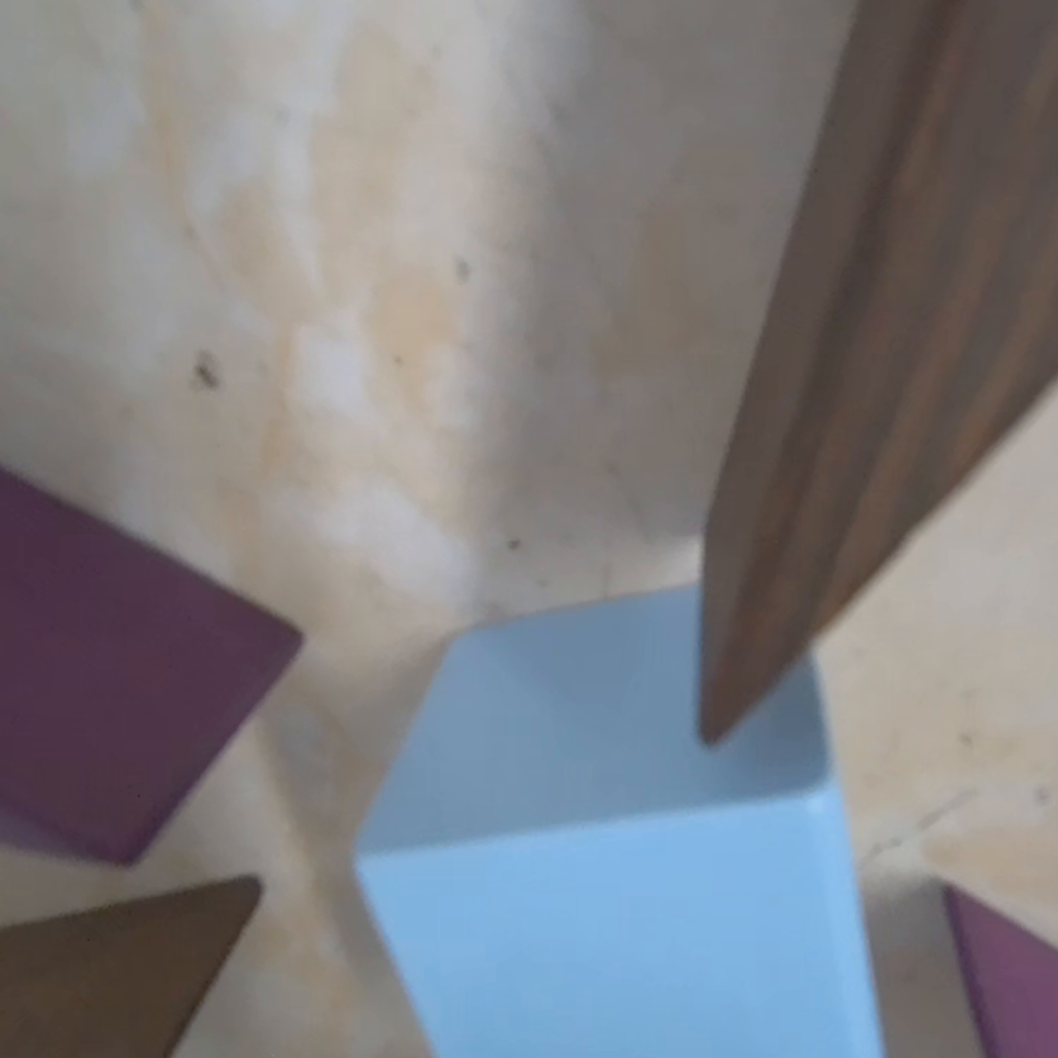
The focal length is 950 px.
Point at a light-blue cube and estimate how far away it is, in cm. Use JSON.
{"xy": [610, 882], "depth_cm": 5.4}
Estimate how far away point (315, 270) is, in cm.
6.9
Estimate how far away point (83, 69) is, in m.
0.07
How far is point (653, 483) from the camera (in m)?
0.07
